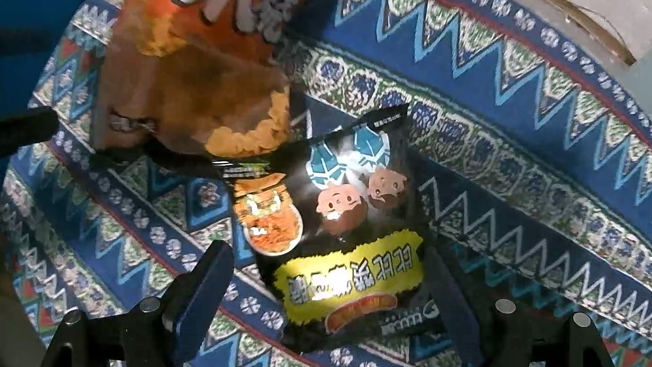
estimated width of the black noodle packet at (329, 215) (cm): 7.2
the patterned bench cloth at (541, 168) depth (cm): 12.5
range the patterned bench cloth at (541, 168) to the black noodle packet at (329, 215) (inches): 4.4
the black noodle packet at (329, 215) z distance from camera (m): 0.115
